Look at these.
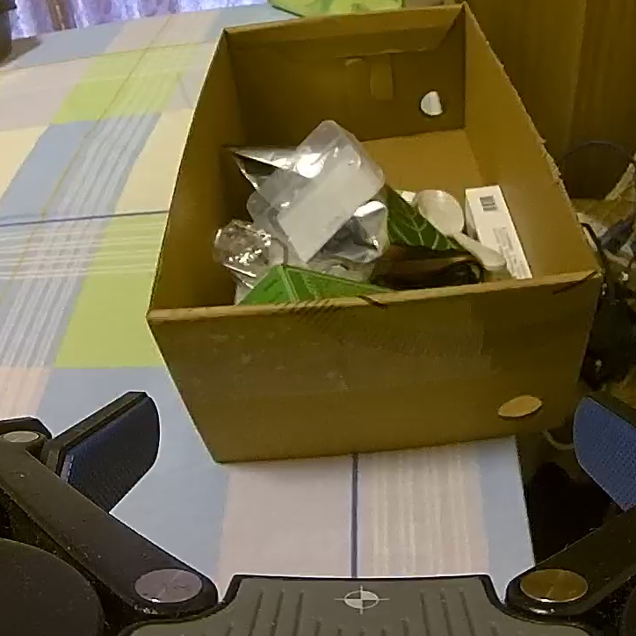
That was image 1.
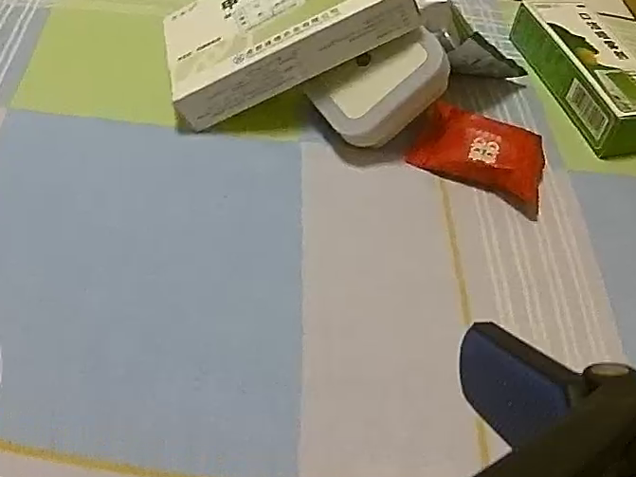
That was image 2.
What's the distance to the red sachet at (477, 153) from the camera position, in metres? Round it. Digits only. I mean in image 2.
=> 0.33
